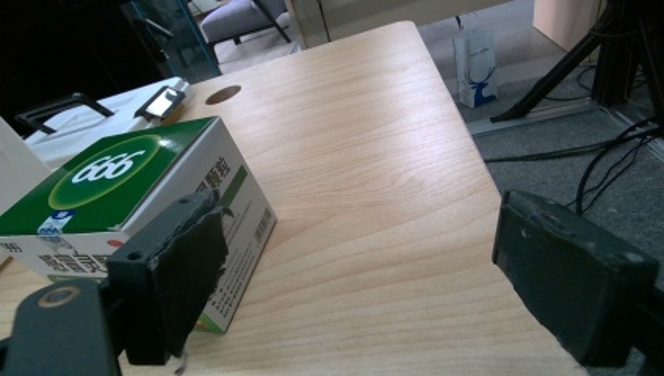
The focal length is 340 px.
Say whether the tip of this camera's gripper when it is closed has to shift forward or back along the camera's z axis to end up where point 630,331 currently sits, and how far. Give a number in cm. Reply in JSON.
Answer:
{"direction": "back", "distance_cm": 5.2}

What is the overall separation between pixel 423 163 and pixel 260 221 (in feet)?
0.34

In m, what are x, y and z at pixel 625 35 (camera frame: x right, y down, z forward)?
(0.670, -0.347, 0.771)

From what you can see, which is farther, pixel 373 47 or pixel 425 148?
pixel 373 47

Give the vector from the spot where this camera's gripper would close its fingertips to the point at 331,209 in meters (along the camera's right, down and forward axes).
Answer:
(-0.009, 0.006, 0.090)

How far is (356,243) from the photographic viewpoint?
17.7 cm

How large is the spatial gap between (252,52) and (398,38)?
6.437ft

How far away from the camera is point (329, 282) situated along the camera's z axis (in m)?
0.16

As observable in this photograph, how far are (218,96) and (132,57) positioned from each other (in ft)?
2.48

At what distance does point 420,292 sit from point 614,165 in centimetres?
96.2

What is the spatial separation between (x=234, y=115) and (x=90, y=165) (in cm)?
21.0

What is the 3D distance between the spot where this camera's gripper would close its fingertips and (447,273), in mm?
63

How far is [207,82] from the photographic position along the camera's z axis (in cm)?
48.9

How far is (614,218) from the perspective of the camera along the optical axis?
734 millimetres

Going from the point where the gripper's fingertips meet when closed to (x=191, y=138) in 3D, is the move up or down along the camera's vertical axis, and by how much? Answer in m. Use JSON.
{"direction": "up", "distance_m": 0.028}

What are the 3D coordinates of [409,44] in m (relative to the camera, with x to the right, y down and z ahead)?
(0.085, -0.156, 0.370)

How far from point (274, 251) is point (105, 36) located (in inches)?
42.68

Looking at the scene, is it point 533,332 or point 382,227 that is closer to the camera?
point 533,332

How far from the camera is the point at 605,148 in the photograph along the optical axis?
34.45 inches

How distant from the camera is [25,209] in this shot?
0.483ft

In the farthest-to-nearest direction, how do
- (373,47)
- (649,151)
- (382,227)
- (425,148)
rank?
1. (649,151)
2. (373,47)
3. (425,148)
4. (382,227)

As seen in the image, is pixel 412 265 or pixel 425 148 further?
pixel 425 148

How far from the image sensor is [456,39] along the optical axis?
1.06 metres

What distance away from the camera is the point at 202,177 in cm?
15.0

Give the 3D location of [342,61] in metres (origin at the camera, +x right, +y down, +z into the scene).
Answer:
(0.012, -0.144, 0.389)

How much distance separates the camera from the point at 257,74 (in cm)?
45.0

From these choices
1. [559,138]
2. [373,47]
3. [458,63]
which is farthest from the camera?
[458,63]
